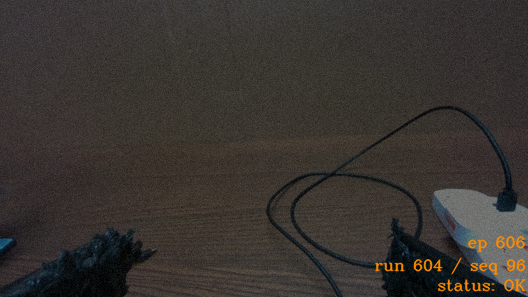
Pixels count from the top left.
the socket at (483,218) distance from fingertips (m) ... 0.283
